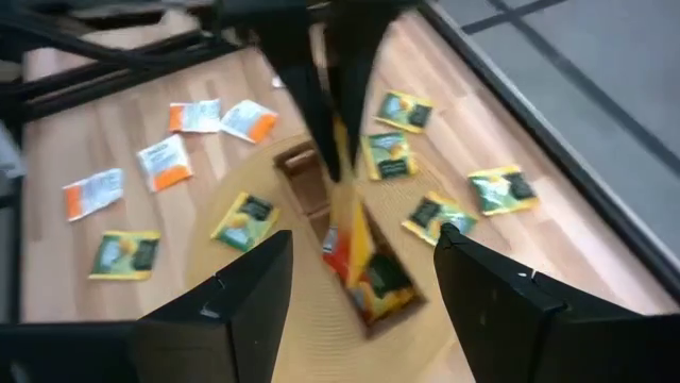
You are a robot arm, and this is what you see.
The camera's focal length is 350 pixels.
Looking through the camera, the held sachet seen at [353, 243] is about 144 mm away.
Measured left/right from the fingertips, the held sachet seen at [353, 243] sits 4 mm to the left.
